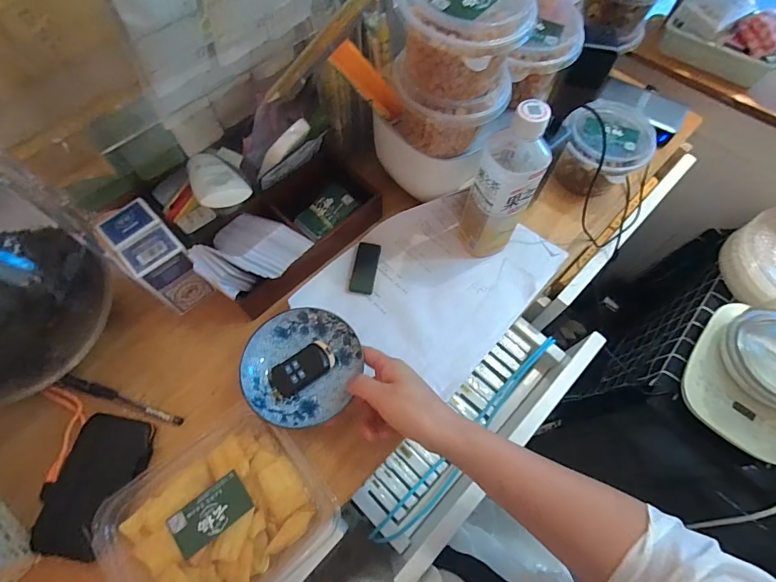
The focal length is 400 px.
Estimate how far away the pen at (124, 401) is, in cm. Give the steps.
Edge pixels: (60, 379), (184, 421)
Real size across the view ≈ 14.3 cm
Size in pixels = sqrt((184 - 60)^2 + (421 - 379)^2) = 131 px
Depth = focal length * real size / size in pixels = 400 * 14.3 / 131 = 43.7 cm
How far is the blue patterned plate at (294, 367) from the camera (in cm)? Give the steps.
Edge pixels: (238, 367), (363, 367)
Real size across the view ≈ 12.8 cm
Size in pixels = 363 - 238 = 125 px
Depth = focal length * real size / size in pixels = 400 * 12.8 / 125 = 41.0 cm
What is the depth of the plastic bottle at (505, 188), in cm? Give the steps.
Edge pixels: (545, 102), (468, 252)
Real size across the view ≈ 18.8 cm
Size in pixels = sqrt((545 - 468)^2 + (252 - 102)^2) = 169 px
Depth = focal length * real size / size in pixels = 400 * 18.8 / 169 = 44.5 cm
